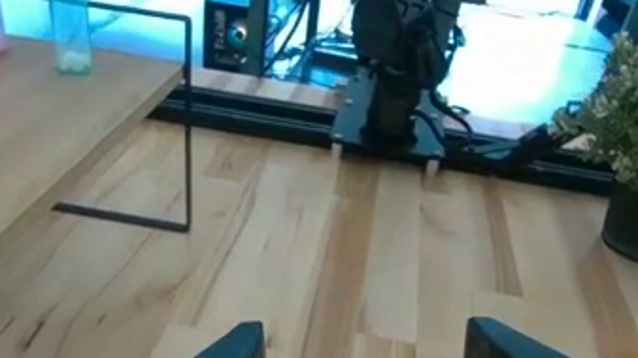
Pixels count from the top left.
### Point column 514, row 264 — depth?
54.3 cm.

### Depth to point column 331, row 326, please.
44.0 cm.

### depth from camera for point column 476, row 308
48.0 cm.

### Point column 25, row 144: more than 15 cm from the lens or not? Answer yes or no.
Yes.

